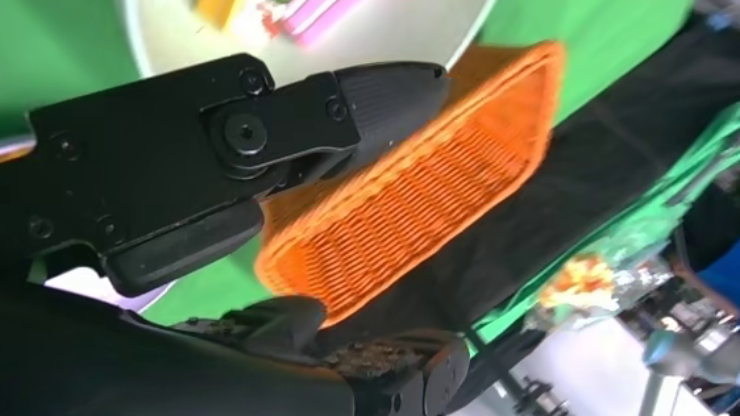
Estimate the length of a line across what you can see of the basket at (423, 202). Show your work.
Real span ~ 29.2 cm
Edge pixels: (270, 287), (561, 76)
Span in the image = sqrt((561 - 270)**2 + (287 - 76)**2) = 359 px
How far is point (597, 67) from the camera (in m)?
0.623
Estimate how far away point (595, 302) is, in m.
0.961
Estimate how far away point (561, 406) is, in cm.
135.5
